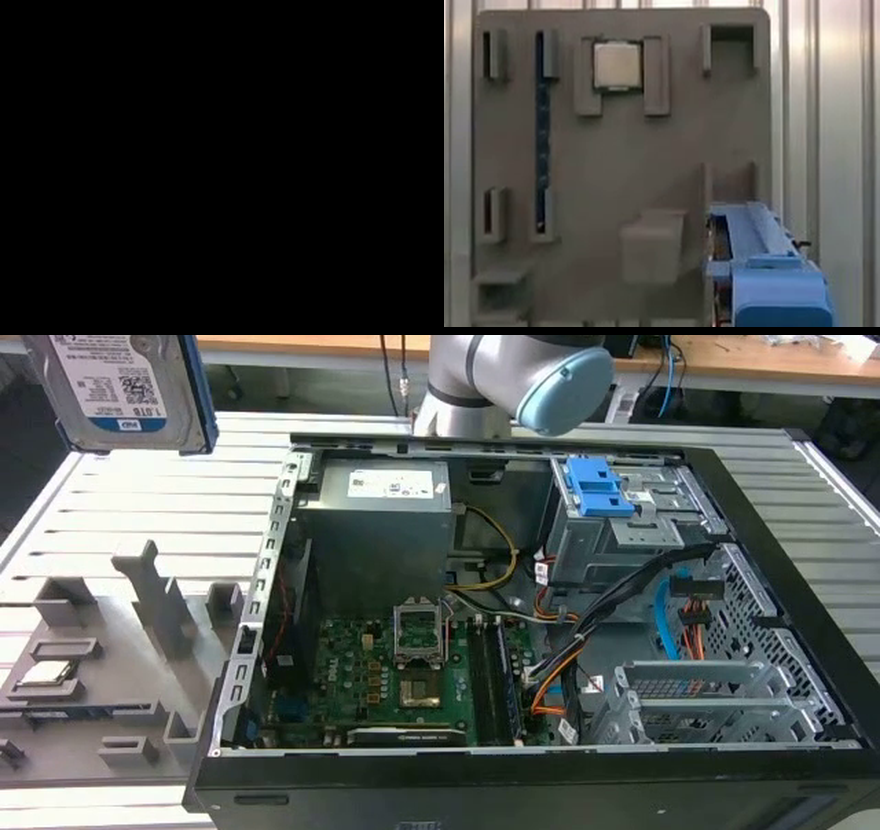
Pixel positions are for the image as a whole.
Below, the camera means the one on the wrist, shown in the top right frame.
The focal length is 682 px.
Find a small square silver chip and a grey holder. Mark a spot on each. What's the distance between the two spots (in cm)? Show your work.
Small square silver chip: pixel (619, 64), depth ≈ 46.9 cm
Grey holder: pixel (564, 281), depth ≈ 47.4 cm
Offset across the image ≈ 15.6 cm
Depth offset = 47.4 - 46.9 = 0.5 cm
Straight-line distance = √(offset across the image² + depth offset²) = √(15.6² + 0.5²) = 15.6 cm
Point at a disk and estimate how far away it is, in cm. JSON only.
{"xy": [776, 296], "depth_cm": 12.7}
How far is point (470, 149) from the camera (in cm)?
48.3
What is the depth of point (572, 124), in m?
0.476
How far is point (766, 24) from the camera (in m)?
0.481
